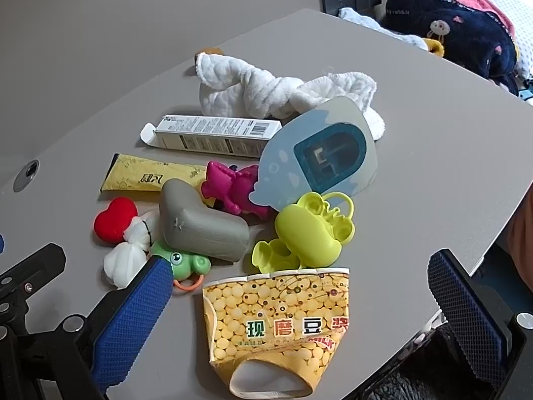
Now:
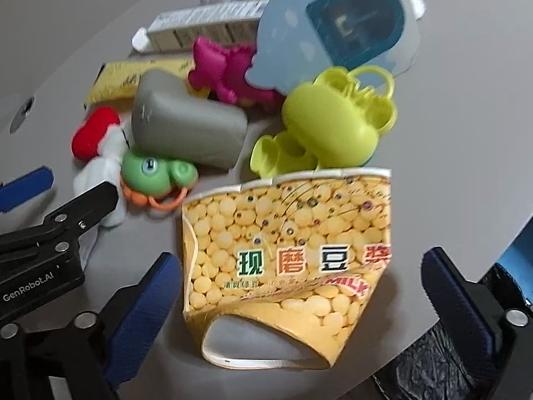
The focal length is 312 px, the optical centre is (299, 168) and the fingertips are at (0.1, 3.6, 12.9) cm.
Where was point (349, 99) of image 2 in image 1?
[322, 217]
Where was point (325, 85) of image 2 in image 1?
[305, 206]
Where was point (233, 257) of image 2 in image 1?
[243, 325]
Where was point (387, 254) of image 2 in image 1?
[346, 323]
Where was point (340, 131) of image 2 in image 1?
[315, 242]
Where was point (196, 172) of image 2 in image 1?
[210, 263]
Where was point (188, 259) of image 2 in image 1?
[210, 326]
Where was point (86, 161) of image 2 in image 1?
[113, 244]
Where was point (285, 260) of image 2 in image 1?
[279, 327]
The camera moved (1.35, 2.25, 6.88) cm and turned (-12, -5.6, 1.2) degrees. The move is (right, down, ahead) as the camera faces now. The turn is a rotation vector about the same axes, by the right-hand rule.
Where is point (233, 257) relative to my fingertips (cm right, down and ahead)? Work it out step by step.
Match in image 1: (243, 325)
Lens distortion: too large to triangulate
Depth by eye ≈ 13.3 cm
Right of the camera = (x - centre x) * depth / focal length = (233 - 299) * 13.3 / 312 = -2.8 cm
Down from the camera = (y - centre y) * depth / focal length = (257 - 168) * 13.3 / 312 = 3.8 cm
From the fingertips = (right, down, depth) - fingertips = (-2.8, 3.8, 13.3) - (0.1, 3.6, 12.9) = (-2.9, 0.2, 0.4) cm
Would the fingertips close on that exact spot? maybe
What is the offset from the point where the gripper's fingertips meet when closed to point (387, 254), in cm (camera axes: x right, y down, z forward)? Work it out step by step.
Match in image 1: (346, 323)
Lens distortion: too large to triangulate
Depth by eye ≈ 11.9 cm
Right of the camera ≈ 3.6 cm
Down from the camera ≈ 3.5 cm
From the fingertips = (right, down, depth) - fingertips = (3.6, 3.5, 11.9) - (0.1, 3.6, 12.9) = (3.5, -0.1, -1.0) cm
Would the fingertips close on that exact spot? maybe
